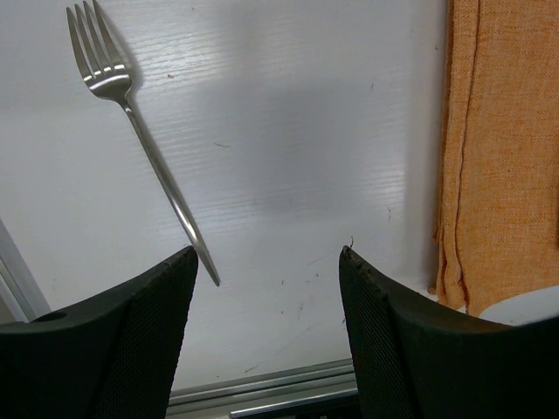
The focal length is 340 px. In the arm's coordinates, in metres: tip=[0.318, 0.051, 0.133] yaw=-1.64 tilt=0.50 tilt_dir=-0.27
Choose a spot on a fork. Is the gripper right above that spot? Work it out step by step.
Fork: at (103, 72)
Where the gripper would land: (255, 172)
Offset right in the picture ≈ -0.094 m
Offset up in the picture ≈ 0.072 m
Picture right, in the arm's axes = (cos(yaw), sin(yaw)) = (cos(-1.64), sin(-1.64)) = (-0.069, -0.998)
Picture up, in the arm's axes = (-sin(yaw), cos(yaw)) = (0.998, -0.069)
Move = offset right * picture right + offset up * picture up = -0.094 * (-0.069, -0.998) + 0.072 * (0.998, -0.069) = (0.078, 0.089) m
Goal = tip + move = (0.318, 0.051) + (0.078, 0.089) = (0.396, 0.140) m
Length of the move = sqrt(0.078^2 + 0.089^2) = 0.118 m
Lined up (within 0.02 m)? 0.118 >= 0.02, so no
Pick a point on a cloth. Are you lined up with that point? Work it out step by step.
Cloth: at (498, 214)
Where the gripper would land: (255, 172)
Offset right in the picture ≈ 0.204 m
Offset up in the picture ≈ -0.038 m
Picture right, in the arm's axes = (cos(yaw), sin(yaw)) = (cos(-1.64), sin(-1.64)) = (-0.069, -0.998)
Picture up, in the arm's axes = (-sin(yaw), cos(yaw)) = (0.998, -0.069)
Move = offset right * picture right + offset up * picture up = 0.204 * (-0.069, -0.998) + (-0.038) * (0.998, -0.069) = (-0.052, -0.201) m
Goal = tip + move = (0.318, 0.051) + (-0.052, -0.201) = (0.266, -0.150) m
Length of the move = sqrt((-0.052)^2 + (-0.201)^2) = 0.208 m
Lined up (within 0.02 m)? 0.208 >= 0.02, so no
